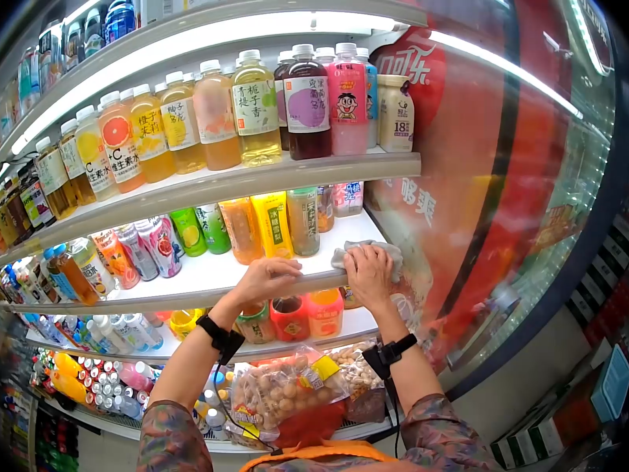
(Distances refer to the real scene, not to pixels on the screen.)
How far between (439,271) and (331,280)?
226 mm

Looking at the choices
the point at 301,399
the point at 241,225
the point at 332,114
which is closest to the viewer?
the point at 332,114

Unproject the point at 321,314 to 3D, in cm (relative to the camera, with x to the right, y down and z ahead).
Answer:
(1.7, 19.8, 58.6)

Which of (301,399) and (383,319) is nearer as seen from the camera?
(383,319)

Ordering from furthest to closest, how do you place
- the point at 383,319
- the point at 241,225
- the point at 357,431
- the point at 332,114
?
the point at 357,431 > the point at 241,225 > the point at 383,319 > the point at 332,114

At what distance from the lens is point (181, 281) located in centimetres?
47.5

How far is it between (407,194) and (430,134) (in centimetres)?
14.7

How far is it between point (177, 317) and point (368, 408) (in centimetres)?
60.7

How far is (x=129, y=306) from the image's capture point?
0.432 m

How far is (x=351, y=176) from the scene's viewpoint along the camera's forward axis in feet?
1.207

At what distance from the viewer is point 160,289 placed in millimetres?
452

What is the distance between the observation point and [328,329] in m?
0.620

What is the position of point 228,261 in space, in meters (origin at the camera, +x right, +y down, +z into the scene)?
(-0.221, 0.065, 0.596)

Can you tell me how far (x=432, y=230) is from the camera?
56.7cm

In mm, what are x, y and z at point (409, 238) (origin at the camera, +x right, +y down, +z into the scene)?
(208, 5, 499)

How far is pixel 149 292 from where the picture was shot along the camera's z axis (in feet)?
1.467

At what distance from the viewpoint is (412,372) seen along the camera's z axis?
1.099 ft

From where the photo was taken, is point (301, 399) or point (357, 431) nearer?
point (301, 399)

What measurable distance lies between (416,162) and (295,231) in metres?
0.268

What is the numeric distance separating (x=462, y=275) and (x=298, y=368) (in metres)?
0.448

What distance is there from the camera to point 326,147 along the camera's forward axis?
363 mm

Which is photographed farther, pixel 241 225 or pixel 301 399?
pixel 301 399

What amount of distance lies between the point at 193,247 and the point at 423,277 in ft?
1.699
